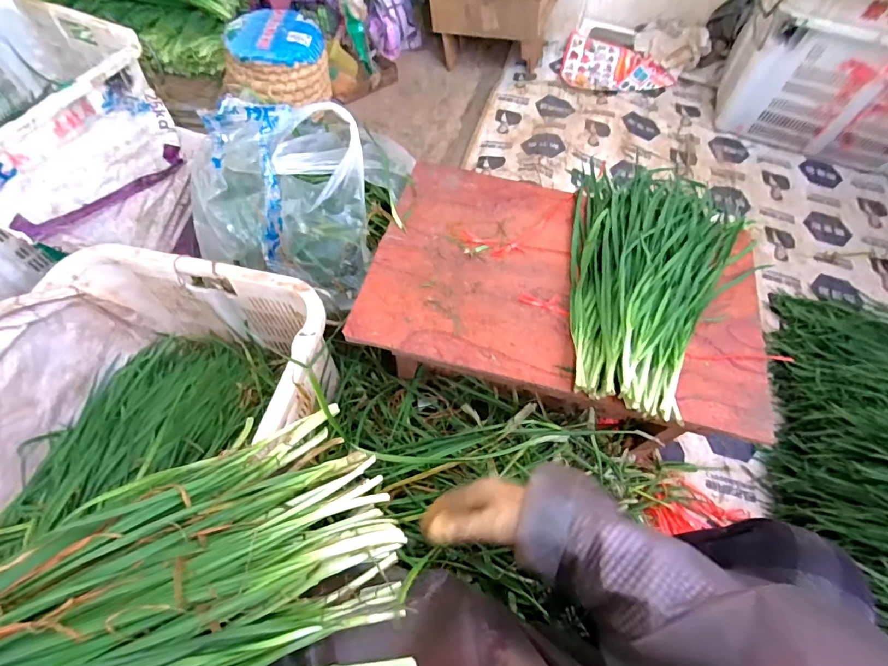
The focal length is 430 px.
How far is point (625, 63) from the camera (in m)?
1.353
